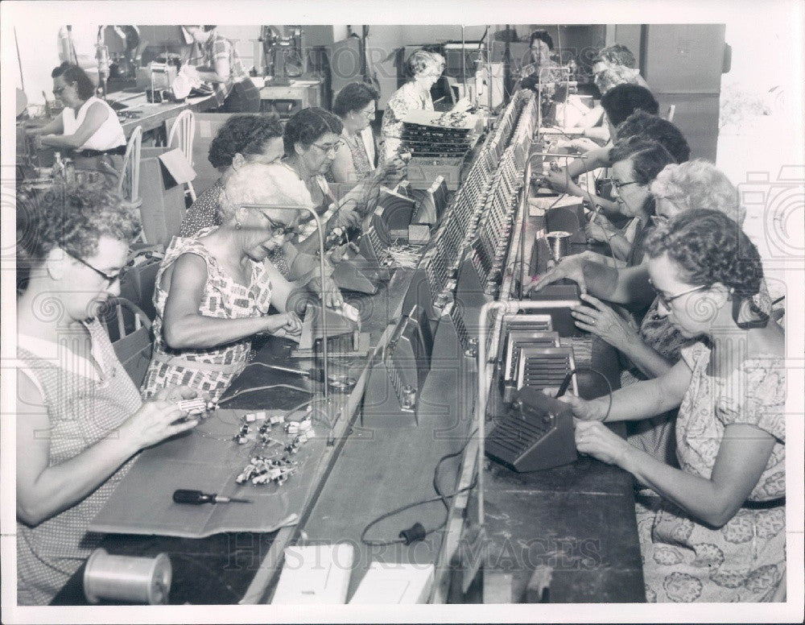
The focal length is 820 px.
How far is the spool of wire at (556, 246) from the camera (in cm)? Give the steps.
Opposite edges: (558, 230), (558, 262)
Actual span across the view ≈ 13.8 cm
Apparent span = 262 - 230 = 32 px
Distance = focal length × actual span / apparent span = 820 × 13.8 / 32 = 353.6 cm
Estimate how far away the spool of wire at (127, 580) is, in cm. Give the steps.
Opposite edges: (83, 576), (172, 577)
Actual span across the view ≈ 18.4 cm
Apparent span = √((172 - 83)² + (577 - 576)²) = 89 px
Distance = focal length × actual span / apparent span = 820 × 18.4 / 89 = 169.5 cm
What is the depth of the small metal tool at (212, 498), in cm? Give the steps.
Opposite edges: (172, 496), (251, 500)
Actual span across the view ≈ 19.1 cm
Apparent span = √((251 - 172)² + (500 - 496)²) = 79 px
Distance = focal length × actual span / apparent span = 820 × 19.1 / 79 = 198.3 cm
